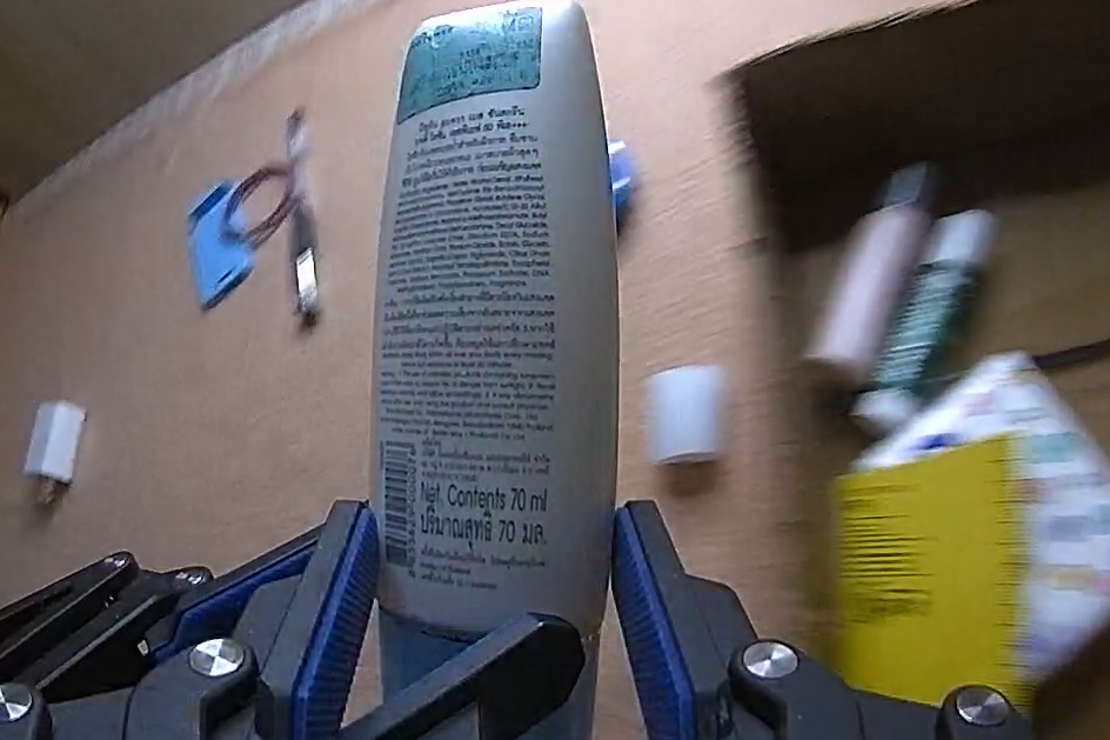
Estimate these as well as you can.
### How wide should I open the fingers to get around the small white cylinder near (684, 415)?
0.025 m

### the depth at the white charger near (55, 448)?
0.387 m

